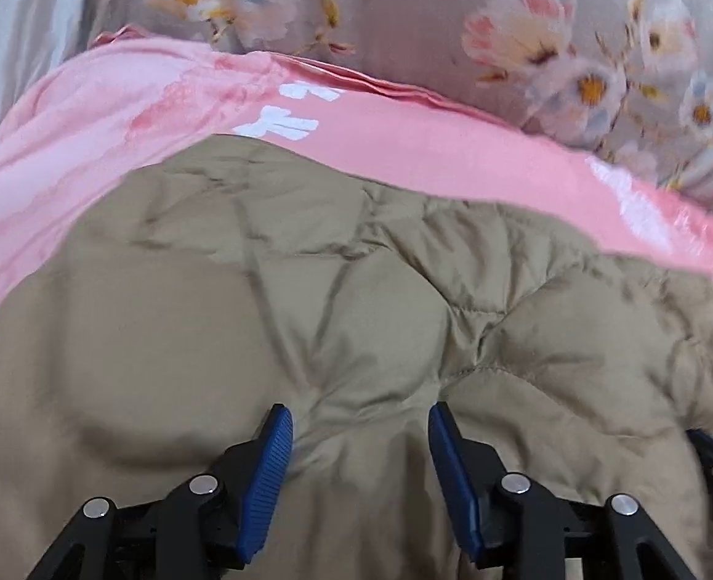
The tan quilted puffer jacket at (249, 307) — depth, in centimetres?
13.7 centimetres
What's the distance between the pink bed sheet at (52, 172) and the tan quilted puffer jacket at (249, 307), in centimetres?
36.4 centimetres
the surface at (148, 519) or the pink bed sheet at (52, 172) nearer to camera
The surface at (148, 519)
